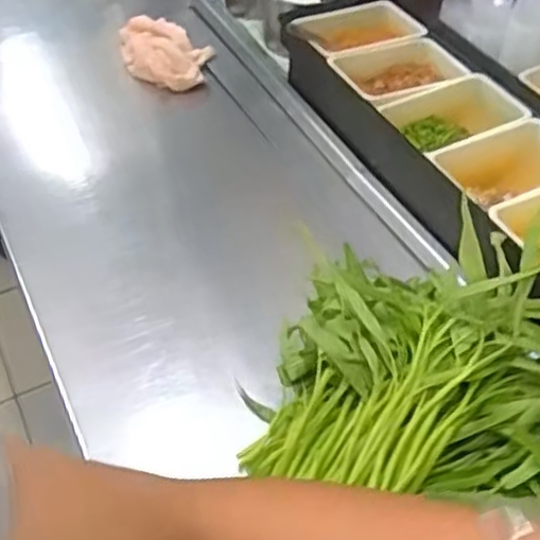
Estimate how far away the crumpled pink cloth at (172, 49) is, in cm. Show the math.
Edge pixels: (119, 31), (205, 65)
True size ~ 12.4 cm
Size in the image = sqrt((205 - 119)**2 + (65 - 31)**2) = 92 px
Focal length ~ 730 px
Distance = focal length * true size / size in the image = 730 * 12.4 / 92 = 98.4 cm
